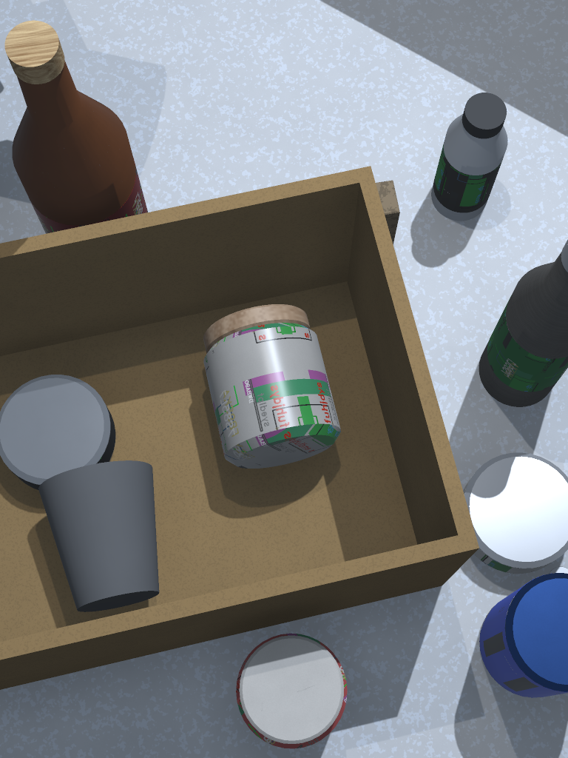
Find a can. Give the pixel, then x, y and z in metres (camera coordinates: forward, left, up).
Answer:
[518,512], at (0.808, -0.169, -0.096)

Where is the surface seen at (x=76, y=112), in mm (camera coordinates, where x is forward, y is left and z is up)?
(675, 125, 160)

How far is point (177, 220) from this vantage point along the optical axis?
731mm

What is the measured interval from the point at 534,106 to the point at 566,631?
1.507 feet

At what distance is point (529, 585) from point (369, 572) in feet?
0.405

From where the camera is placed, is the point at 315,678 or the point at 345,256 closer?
the point at 315,678

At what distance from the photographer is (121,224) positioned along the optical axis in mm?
730

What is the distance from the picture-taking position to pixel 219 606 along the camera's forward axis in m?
0.655

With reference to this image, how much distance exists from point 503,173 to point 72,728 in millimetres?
550

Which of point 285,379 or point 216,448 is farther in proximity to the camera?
point 216,448

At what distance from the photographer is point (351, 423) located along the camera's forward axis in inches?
33.94

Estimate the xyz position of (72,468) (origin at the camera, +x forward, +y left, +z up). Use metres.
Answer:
(0.816, 0.154, -0.065)

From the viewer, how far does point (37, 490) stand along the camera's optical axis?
33.34 inches

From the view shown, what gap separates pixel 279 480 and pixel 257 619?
12.6 cm

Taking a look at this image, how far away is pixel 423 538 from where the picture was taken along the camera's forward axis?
79.9cm

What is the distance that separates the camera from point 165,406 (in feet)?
2.843

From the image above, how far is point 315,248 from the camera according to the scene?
2.700 ft
